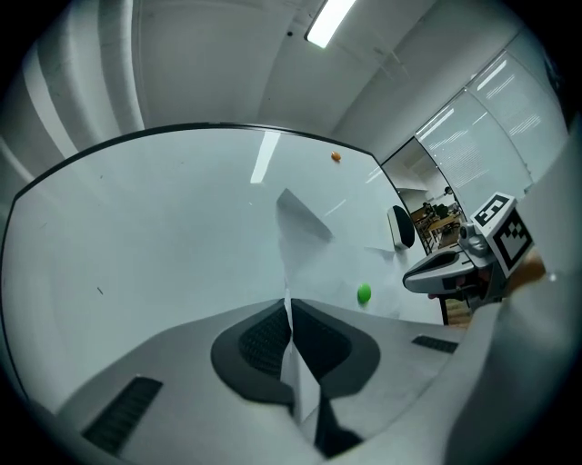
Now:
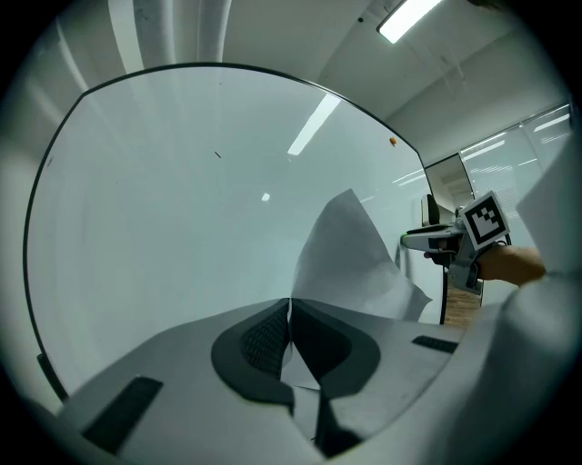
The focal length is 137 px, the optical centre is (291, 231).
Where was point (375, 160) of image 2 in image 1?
[308, 201]
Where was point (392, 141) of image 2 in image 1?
[335, 157]
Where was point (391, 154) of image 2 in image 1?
[336, 177]
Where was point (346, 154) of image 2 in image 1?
[256, 219]
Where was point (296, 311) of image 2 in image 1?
on the gripper
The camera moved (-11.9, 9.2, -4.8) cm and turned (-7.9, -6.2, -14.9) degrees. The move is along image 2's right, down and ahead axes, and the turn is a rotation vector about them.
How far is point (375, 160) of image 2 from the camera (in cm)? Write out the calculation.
Same point in image 1: (308, 201)
Lens distortion: too large to triangulate
Depth: about 25.7 cm
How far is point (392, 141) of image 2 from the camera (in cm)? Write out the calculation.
Same point in image 1: (335, 157)
Lens distortion: too large to triangulate
Depth: about 32.7 cm
